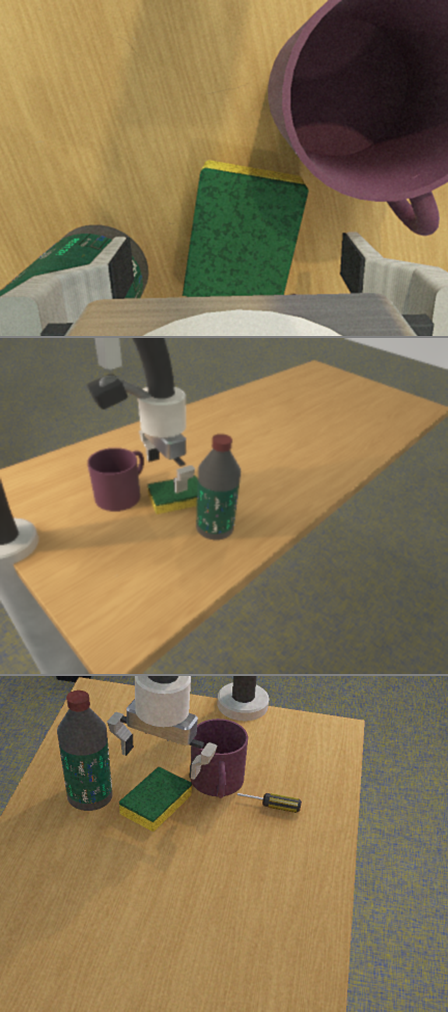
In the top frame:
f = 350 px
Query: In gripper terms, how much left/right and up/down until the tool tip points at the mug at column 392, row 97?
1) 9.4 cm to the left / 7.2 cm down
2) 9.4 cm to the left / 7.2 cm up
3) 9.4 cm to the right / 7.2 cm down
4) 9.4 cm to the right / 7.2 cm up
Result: 4) 9.4 cm to the right / 7.2 cm up
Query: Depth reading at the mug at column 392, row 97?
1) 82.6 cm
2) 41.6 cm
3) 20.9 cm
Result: 3) 20.9 cm
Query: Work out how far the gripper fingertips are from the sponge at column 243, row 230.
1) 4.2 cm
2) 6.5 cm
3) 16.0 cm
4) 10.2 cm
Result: 1) 4.2 cm
